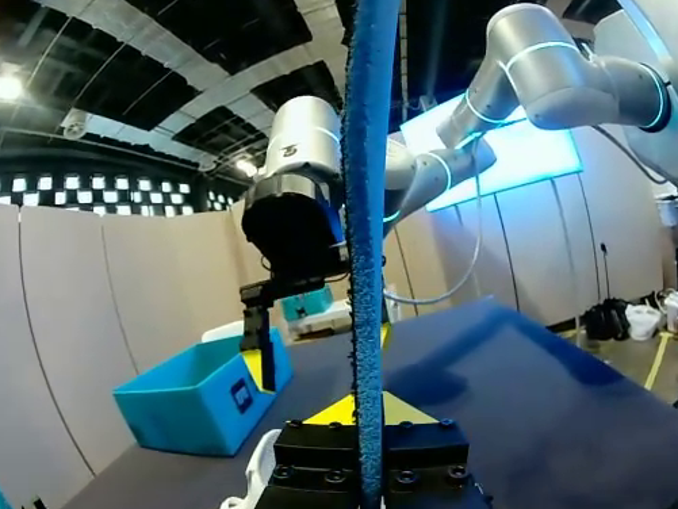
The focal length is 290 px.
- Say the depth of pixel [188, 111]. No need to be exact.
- Maybe 445 cm.
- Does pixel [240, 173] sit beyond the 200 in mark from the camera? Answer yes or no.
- yes
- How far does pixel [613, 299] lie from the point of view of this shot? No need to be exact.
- 145 cm, roughly.
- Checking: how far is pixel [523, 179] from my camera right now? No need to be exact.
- About 130 cm.
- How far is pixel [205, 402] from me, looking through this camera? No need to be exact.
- 37 cm.
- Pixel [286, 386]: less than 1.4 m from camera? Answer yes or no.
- yes
